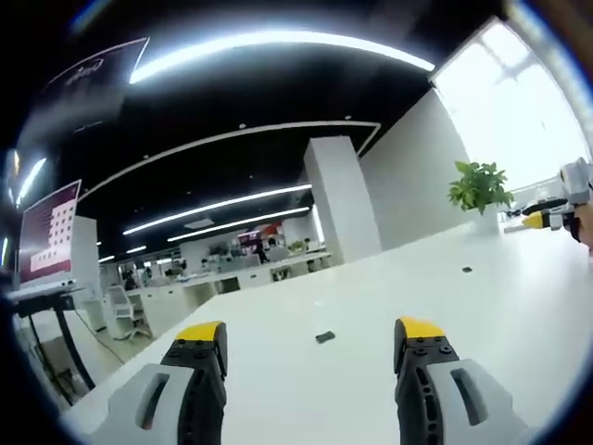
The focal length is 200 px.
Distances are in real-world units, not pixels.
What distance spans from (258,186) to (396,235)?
10.082 feet

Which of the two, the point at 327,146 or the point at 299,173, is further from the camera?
the point at 299,173

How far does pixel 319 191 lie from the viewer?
10.232 feet

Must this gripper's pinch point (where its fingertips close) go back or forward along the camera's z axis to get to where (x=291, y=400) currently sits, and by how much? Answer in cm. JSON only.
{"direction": "forward", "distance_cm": 2.6}

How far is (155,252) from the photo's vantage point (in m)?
4.392

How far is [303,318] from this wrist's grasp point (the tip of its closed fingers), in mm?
318

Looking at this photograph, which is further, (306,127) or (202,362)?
(306,127)

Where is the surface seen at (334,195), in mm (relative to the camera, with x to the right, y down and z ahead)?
(436, -561, 2856)

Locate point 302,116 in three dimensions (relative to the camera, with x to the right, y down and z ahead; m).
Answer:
(-0.042, -1.608, 2.369)

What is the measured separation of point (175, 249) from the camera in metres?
4.634

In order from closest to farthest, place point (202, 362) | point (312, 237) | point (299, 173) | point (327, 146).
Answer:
1. point (202, 362)
2. point (327, 146)
3. point (299, 173)
4. point (312, 237)

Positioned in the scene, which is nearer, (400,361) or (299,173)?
(400,361)

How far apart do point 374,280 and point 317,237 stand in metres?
4.259

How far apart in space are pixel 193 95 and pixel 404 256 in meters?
2.373

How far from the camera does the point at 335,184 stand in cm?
287.4

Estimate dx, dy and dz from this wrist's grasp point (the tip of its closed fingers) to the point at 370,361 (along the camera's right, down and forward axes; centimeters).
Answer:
(8.2, 10.8, 7.1)

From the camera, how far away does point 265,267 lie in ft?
7.866

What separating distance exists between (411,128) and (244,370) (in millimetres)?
3209

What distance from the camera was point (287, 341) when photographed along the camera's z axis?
0.309 m

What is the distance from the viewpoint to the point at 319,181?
3021 mm

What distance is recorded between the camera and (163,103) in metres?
1.345

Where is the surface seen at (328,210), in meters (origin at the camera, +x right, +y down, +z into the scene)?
(0.344, -0.331, 2.927)

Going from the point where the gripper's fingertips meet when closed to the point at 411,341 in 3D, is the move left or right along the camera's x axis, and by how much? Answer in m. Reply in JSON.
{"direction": "right", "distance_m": 0.055}

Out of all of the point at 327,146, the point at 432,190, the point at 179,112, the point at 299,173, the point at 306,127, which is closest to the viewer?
the point at 179,112

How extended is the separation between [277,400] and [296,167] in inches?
157.95

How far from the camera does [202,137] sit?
7.181 ft

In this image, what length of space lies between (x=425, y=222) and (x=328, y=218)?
1522 mm
